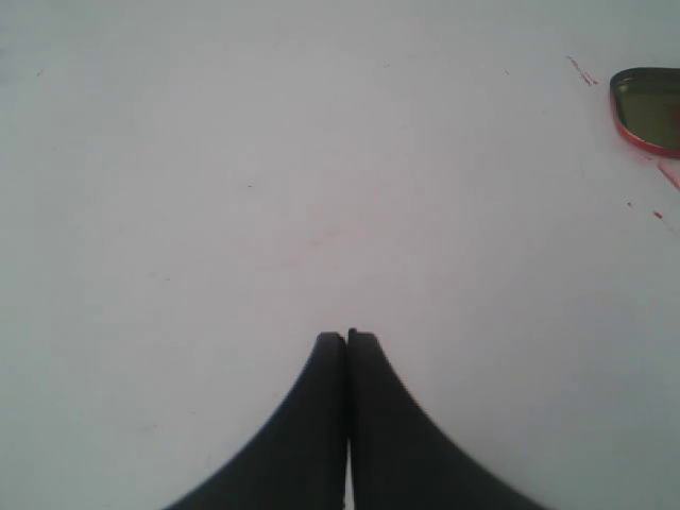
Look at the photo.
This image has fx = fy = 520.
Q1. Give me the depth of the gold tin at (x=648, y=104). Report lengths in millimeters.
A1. 367 mm

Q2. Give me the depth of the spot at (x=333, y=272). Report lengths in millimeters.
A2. 294 mm

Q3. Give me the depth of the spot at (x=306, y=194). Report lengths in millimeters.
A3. 340 mm

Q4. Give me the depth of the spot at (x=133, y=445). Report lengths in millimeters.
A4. 234 mm

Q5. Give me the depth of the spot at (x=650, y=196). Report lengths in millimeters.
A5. 321 mm

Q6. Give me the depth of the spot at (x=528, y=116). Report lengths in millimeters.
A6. 379 mm

